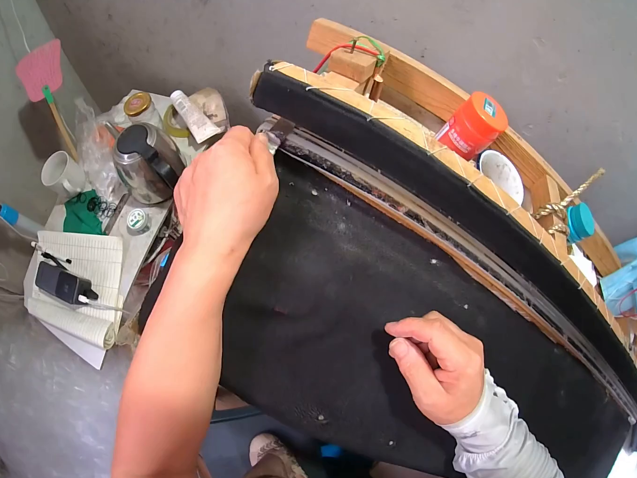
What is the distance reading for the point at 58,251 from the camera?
0.413 m

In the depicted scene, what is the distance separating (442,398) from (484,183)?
177mm

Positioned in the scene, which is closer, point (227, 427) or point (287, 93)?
point (287, 93)

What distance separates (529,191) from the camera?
0.311 m

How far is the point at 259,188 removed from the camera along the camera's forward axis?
21.1 centimetres

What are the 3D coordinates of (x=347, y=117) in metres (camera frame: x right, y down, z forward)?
(0.024, -0.094, 0.209)

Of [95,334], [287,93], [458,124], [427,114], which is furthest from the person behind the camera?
[95,334]

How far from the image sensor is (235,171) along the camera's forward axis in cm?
20.4

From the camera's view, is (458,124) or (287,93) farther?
(458,124)

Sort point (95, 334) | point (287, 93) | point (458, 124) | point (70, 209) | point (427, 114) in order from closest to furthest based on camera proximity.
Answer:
point (287, 93)
point (458, 124)
point (427, 114)
point (95, 334)
point (70, 209)

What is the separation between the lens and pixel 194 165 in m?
0.212

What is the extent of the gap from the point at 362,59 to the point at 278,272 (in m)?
0.203

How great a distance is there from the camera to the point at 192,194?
0.679 feet

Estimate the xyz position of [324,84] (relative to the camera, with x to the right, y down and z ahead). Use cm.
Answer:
(0.7, -12.7, 21.2)

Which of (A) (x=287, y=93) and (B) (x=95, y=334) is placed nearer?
(A) (x=287, y=93)

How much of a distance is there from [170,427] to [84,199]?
0.532m

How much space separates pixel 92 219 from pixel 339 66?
53.7 centimetres

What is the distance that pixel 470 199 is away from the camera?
0.213 m

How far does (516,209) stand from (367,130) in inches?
5.83

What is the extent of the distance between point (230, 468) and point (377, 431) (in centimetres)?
48.8

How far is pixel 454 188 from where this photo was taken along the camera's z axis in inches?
8.46

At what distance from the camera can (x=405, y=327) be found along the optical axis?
8.52 inches

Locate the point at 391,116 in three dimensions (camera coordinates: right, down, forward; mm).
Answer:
(61, -99, 214)
